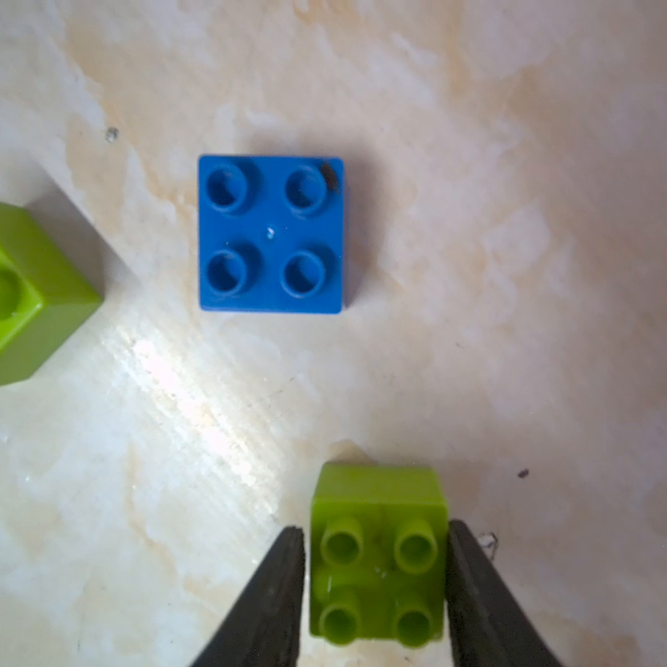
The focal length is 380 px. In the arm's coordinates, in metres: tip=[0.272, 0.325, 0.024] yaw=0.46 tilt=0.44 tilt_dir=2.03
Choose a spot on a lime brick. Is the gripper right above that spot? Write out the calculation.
Lime brick: pixel (379, 584)
Going straight down, the gripper lands at: (375, 547)
Error right in the picture ≈ 0.001 m
Error up in the picture ≈ -0.002 m
Picture right, in the arm's axes = (cos(yaw), sin(yaw)) = (cos(0.46), sin(0.46)) = (0.896, 0.444)
Picture up, in the arm's axes = (-sin(yaw), cos(yaw)) = (-0.444, 0.896)
Move = error right × picture right + error up × picture up = 0.001 × (0.896, 0.444) + (-0.002) × (-0.444, 0.896) = (0.002, -0.001) m
Goal = tip + move = (0.272, 0.325) + (0.002, -0.001) = (0.274, 0.324) m
Distance to move = √(0.002² + (-0.001)²) = 0.002 m
Lined up (within 0.02 m)? 0.002 < 0.02, so yes
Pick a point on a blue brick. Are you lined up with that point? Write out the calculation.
Blue brick: pixel (270, 231)
Going straight down, the gripper lands at: (375, 547)
Error right in the picture ≈ -0.024 m
Error up in the picture ≈ 0.071 m
Picture right, in the arm's axes = (cos(yaw), sin(yaw)) = (cos(0.46), sin(0.46)) = (0.896, 0.444)
Picture up, in the arm's axes = (-sin(yaw), cos(yaw)) = (-0.444, 0.896)
Move = error right × picture right + error up × picture up = -0.024 × (0.896, 0.444) + 0.071 × (-0.444, 0.896) = (-0.053, 0.053) m
Goal = tip + move = (0.272, 0.325) + (-0.053, 0.053) = (0.219, 0.378) m
Distance to move = √((-0.053)² + 0.053²) = 0.075 m
Lined up (within 0.02 m)? 0.075 ≥ 0.02, so no
